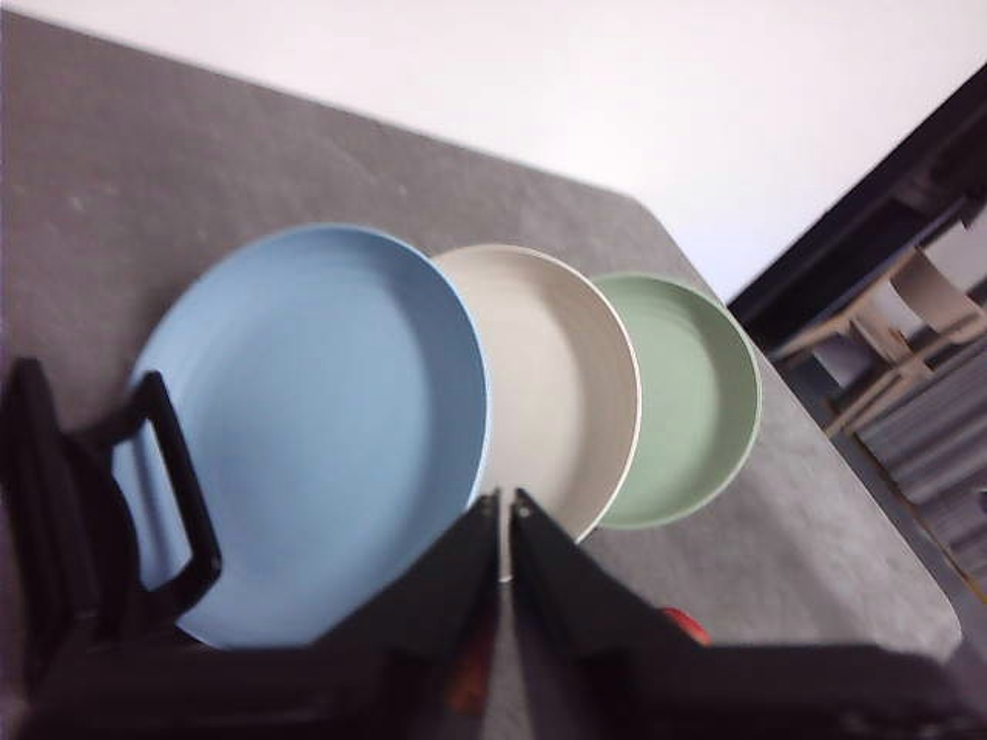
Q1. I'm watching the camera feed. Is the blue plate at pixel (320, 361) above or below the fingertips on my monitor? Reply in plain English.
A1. The blue plate at pixel (320, 361) appears above the fingertips in the photo.

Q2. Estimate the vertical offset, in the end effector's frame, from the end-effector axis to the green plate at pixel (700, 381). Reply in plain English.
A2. For the arm to point straight at the green plate at pixel (700, 381), its up/down shift in the gripper's frame is 12.0 cm down.

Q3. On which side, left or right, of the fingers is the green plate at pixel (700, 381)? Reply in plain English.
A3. To line up with the green plate at pixel (700, 381), the gripper must shift right.

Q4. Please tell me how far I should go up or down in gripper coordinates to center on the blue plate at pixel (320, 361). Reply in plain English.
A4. The TCP, moving up or down in the tool frame to center on the blue plate at pixel (320, 361), needs to go 5.0 cm down.

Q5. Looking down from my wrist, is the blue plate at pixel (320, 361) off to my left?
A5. yes

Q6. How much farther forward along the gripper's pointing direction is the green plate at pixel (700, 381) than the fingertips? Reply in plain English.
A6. In the gripper's forward direction, the gap from the tips to the green plate at pixel (700, 381) measures 37.5 cm.

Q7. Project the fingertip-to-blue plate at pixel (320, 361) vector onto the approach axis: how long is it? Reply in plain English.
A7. The gripper's remaining advance to be level with the blue plate at pixel (320, 361) is 22.6 cm.

